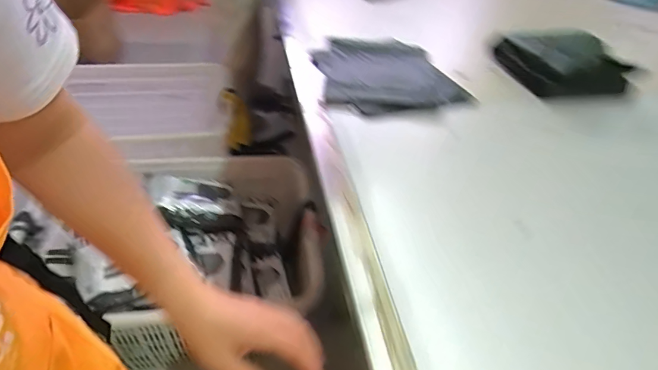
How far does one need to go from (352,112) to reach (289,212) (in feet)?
2.174

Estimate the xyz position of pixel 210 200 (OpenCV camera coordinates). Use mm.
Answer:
(-353, 47, 1168)

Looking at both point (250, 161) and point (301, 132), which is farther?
point (301, 132)

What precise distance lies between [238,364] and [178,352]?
34.60 inches

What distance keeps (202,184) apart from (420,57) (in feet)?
2.446

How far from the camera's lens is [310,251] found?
1.141 meters

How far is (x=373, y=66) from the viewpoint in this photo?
95.5 centimetres

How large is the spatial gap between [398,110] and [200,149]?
3.015ft

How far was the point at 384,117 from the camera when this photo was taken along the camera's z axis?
32.32 inches

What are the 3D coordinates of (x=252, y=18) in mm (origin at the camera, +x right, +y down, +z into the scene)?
(-294, -642, 1502)

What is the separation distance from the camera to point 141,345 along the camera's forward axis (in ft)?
3.310

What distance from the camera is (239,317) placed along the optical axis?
36.1cm

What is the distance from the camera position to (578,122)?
839 millimetres

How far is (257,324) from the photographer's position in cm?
36.3

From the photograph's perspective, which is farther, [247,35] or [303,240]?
[247,35]

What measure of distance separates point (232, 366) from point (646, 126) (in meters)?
0.901

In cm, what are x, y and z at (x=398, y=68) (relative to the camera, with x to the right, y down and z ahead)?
(17.0, -28.4, 94.8)

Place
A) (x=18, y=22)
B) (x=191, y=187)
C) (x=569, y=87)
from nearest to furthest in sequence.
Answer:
(x=18, y=22) → (x=569, y=87) → (x=191, y=187)

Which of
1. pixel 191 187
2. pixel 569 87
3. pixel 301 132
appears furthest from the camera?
pixel 301 132

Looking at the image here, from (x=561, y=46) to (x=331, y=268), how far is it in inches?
34.68

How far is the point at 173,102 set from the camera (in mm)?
1842

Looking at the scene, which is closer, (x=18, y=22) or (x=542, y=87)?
(x=18, y=22)

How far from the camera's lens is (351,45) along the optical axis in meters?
1.016
